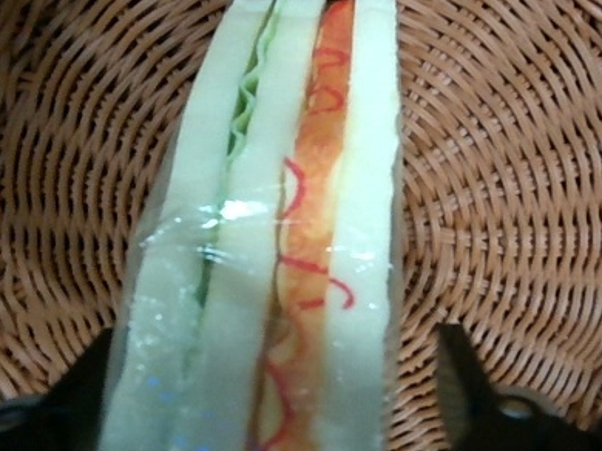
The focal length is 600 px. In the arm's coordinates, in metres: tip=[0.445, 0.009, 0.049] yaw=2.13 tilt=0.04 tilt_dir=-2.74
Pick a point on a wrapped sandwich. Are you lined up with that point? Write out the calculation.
Wrapped sandwich: pixel (280, 235)
Spot straight below the gripper: (324, 340)
Gap right in the picture ≈ -0.006 m
Gap up in the picture ≈ 0.040 m
Picture right, in the arm's axes = (cos(yaw), sin(yaw)) = (cos(2.13), sin(2.13)) = (-0.531, 0.848)
Picture up, in the arm's axes = (-sin(yaw), cos(yaw)) = (-0.848, -0.531)
Move = gap right × picture right + gap up × picture up = -0.006 × (-0.531, 0.848) + 0.040 × (-0.848, -0.531) = (-0.031, -0.026) m
Target = tip + move = (0.445, 0.009) + (-0.031, -0.026) = (0.414, -0.017) m
Length of the move = √((-0.031)² + (-0.026)²) = 0.040 m
Lined up (within 0.02 m)? 0.040 ≥ 0.02, so no
